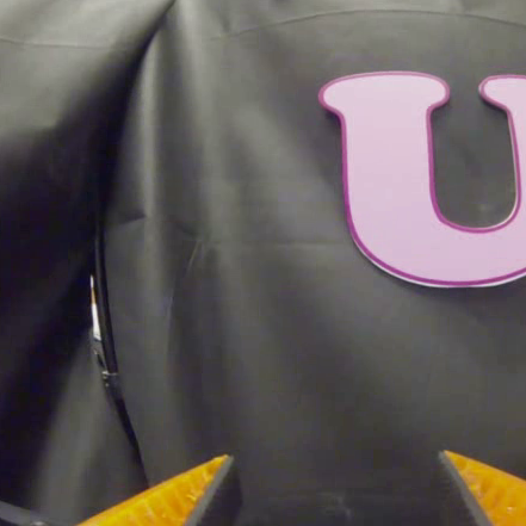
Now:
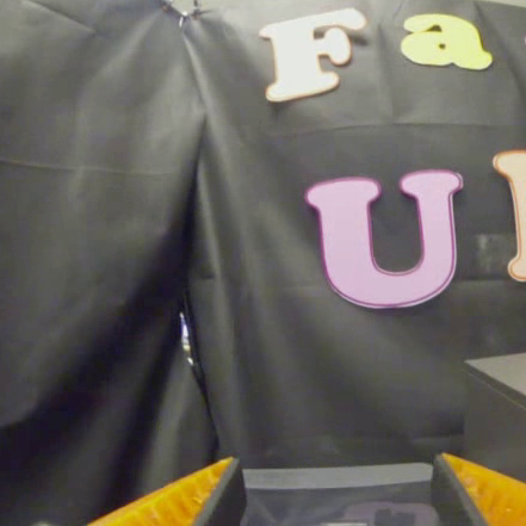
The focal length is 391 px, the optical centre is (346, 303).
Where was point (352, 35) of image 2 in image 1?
out of view
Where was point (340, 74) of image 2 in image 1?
out of view
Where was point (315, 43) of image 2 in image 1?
out of view
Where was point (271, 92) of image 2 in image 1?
out of view
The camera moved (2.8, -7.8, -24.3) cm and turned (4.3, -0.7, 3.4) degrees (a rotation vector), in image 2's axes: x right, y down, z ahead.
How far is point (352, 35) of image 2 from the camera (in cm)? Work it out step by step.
In image 1: out of view, so can't triangulate
Depth by eye: about 65.2 cm
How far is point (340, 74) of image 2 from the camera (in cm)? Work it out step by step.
In image 1: out of view, so can't triangulate
Depth by eye: about 65.4 cm
